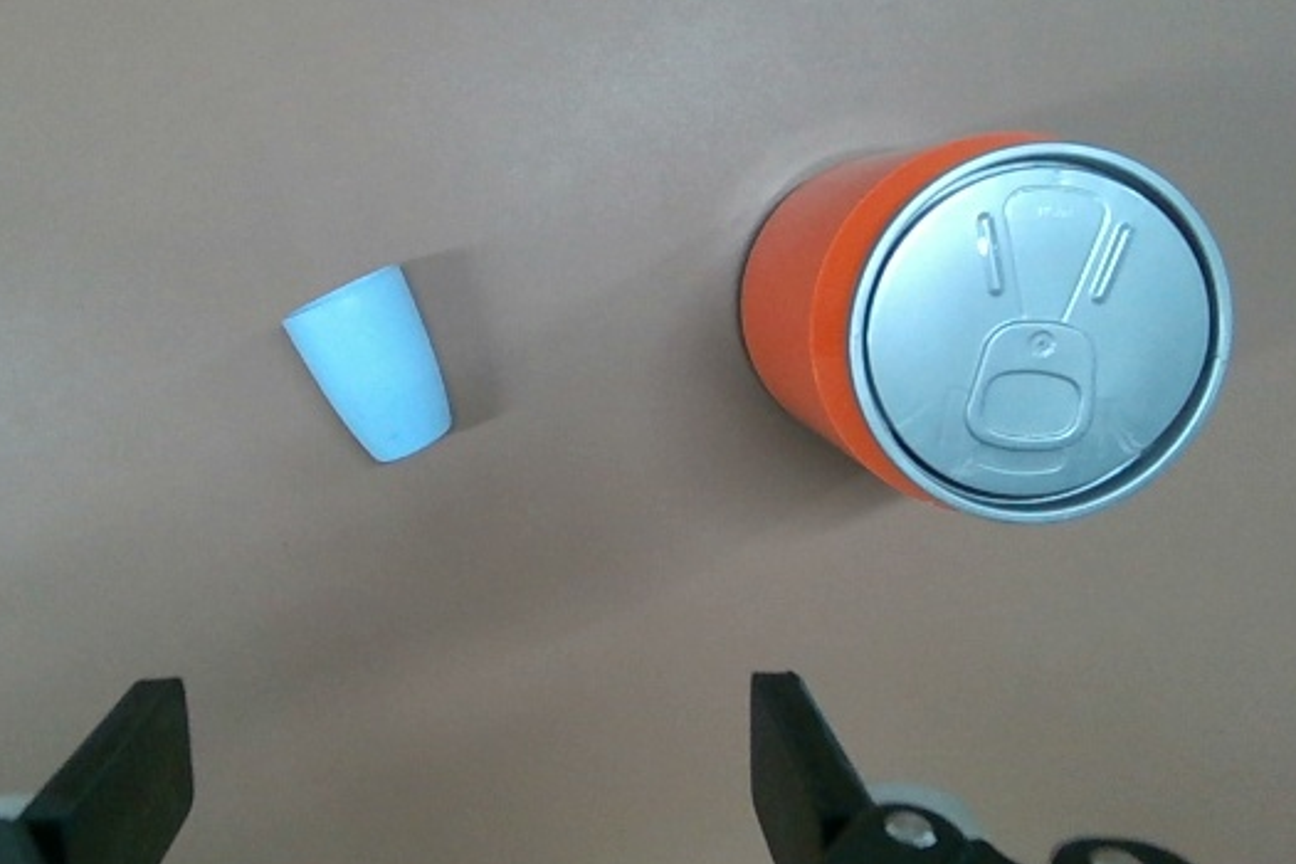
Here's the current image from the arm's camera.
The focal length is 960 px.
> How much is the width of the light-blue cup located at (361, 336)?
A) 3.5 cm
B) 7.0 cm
B
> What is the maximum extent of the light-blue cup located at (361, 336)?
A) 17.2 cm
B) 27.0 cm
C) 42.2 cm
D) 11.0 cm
D
